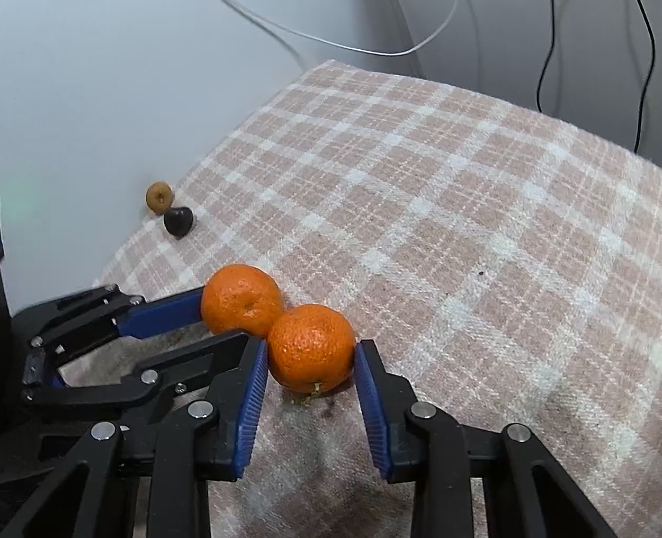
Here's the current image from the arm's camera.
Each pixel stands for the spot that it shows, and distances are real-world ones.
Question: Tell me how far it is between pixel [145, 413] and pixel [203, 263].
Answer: about 0.125 meters

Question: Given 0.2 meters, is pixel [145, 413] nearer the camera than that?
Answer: yes

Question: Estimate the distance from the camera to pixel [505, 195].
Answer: about 0.148 meters

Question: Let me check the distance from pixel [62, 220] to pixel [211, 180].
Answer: about 0.150 meters

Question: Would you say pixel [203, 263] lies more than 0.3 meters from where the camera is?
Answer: no

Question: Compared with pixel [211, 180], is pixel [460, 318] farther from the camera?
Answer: no

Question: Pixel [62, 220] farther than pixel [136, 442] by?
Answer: about 0.157 meters

